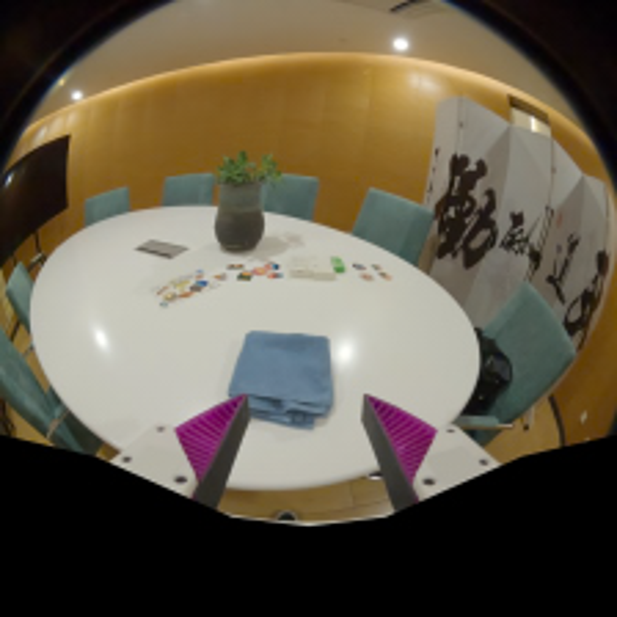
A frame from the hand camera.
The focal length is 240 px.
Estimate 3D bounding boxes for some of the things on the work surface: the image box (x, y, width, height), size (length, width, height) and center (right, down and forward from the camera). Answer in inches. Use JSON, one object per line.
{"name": "folded blue cloth", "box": [229, 331, 104, 99], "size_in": [7.3, 6.9, 2.2], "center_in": [-1.8, 5.1, 17.5]}

